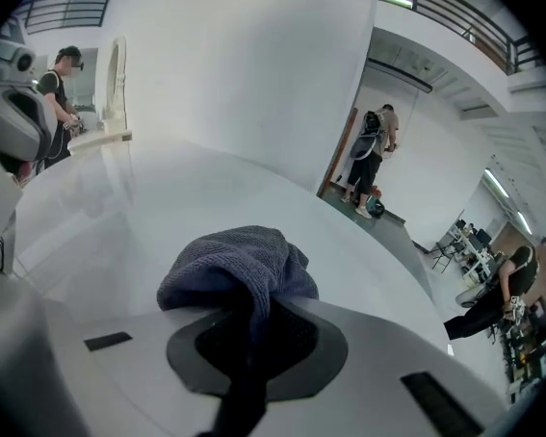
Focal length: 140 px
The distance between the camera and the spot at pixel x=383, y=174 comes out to 241.2 centimeters.
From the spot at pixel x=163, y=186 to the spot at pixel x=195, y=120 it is 36.8 centimeters.
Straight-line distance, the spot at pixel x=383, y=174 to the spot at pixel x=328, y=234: 311.6 centimeters.
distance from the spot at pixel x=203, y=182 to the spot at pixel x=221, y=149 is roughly 25.2 centimeters
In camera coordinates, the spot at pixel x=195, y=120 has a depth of 42.5 centimeters.
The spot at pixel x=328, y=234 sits 22.6 centimeters from the camera.
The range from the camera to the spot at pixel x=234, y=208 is 21.7 centimeters.
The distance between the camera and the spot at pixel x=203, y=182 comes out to 25.8 centimeters.
